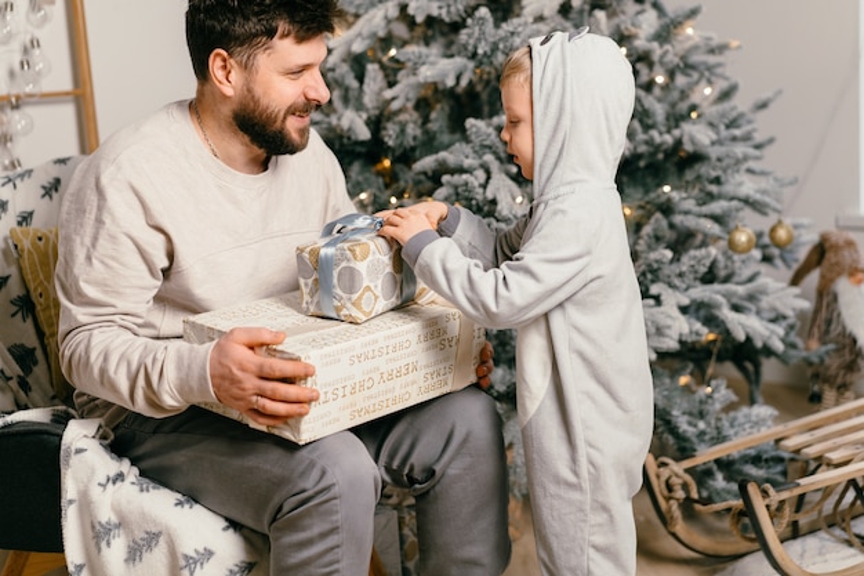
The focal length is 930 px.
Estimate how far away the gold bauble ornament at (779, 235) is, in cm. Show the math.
Edge pixels: (772, 244), (790, 225)
Real size ≈ 6.5 cm
Size in pixels = √((790 - 772)² + (244 - 225)²) = 26 px
Distance from the camera = focal length · real size / size in pixels = 930 · 6.5 / 26 = 232.5 cm
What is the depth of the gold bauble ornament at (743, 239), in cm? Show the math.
Edge pixels: (740, 225), (740, 254)
Real size ≈ 6.6 cm
Size in pixels = 254 - 225 = 29 px
Distance from the camera = focal length · real size / size in pixels = 930 · 6.6 / 29 = 211.7 cm
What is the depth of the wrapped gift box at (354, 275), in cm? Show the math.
Edge pixels: (302, 308), (406, 262)
Real size ≈ 16.1 cm
Size in pixels = √((406 - 302)² + (308 - 262)²) = 114 px
Distance from the camera = focal length · real size / size in pixels = 930 · 16.1 / 114 = 131.3 cm
